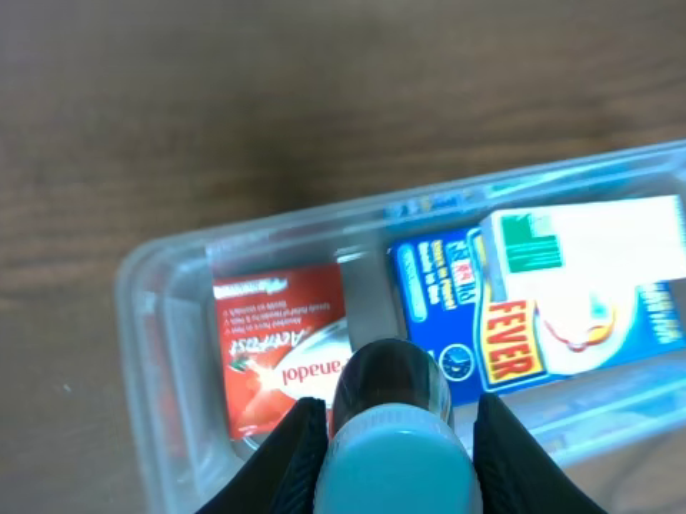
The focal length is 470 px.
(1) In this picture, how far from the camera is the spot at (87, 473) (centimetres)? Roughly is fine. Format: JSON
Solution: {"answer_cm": 27}
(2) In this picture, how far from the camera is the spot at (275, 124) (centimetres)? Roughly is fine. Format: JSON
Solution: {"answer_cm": 31}
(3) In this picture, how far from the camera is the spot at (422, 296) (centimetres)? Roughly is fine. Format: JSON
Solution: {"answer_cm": 27}
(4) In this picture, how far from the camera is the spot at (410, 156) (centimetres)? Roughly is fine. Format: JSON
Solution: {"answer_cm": 32}
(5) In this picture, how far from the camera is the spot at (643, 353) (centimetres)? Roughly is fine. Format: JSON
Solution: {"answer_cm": 27}
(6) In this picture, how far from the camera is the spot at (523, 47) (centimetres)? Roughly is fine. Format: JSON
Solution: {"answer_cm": 34}
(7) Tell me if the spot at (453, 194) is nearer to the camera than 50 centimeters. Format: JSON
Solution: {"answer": true}
